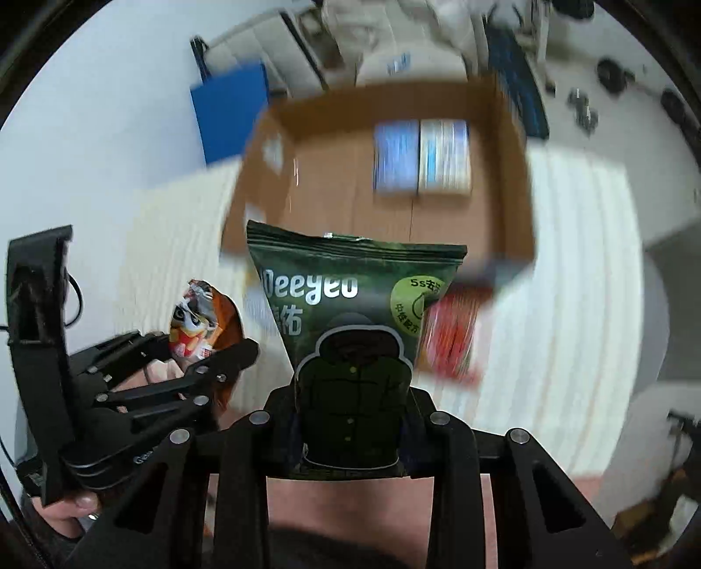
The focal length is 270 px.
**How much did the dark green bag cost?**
I can't tell the bag's price from the photo.

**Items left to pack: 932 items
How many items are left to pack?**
932 items

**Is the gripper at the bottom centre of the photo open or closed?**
It is closed around a dark green bag.

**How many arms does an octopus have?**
Eight arms

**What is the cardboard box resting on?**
A pale striped cloth

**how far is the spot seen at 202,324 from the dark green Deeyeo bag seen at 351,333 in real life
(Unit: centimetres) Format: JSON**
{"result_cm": 14.0}

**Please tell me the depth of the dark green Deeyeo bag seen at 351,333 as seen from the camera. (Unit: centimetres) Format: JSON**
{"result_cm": 7.4}

